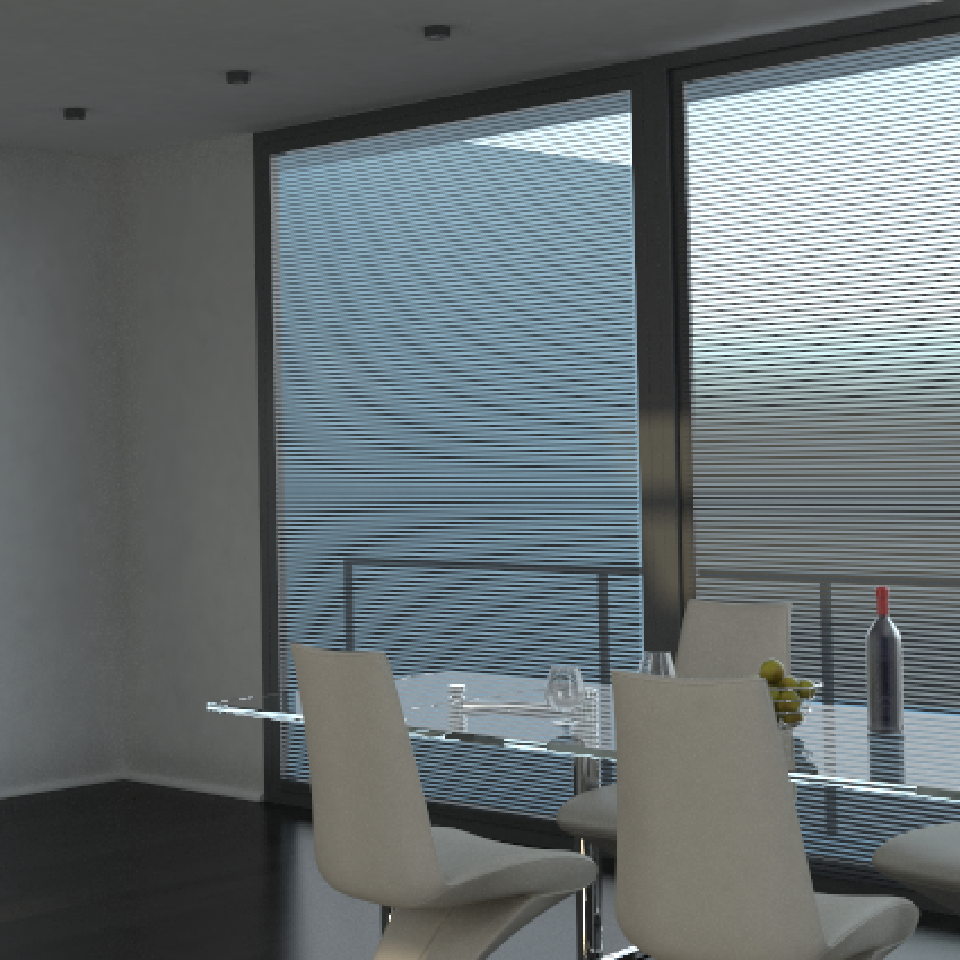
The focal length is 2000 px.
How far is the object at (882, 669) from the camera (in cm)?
451.4
